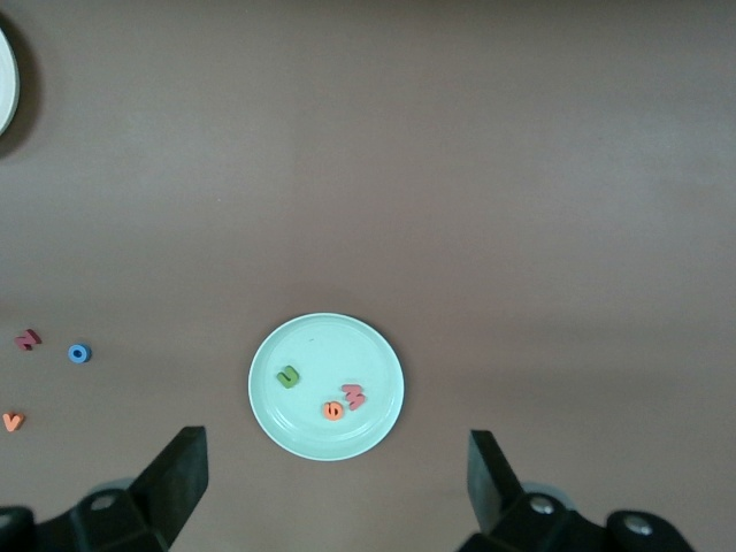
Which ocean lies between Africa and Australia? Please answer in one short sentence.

The Indian Ocean lies between Africa and Australia.

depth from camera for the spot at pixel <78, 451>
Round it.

Approx. 61 centimeters.

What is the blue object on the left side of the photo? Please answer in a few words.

A small ring-shaped piece, resembling the letter O.

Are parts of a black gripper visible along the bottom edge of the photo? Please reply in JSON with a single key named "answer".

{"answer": "yes"}

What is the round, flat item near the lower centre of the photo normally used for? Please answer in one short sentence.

It is normally used for serving or holding food.

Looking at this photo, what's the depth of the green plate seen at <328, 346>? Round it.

Approx. 58 centimeters.

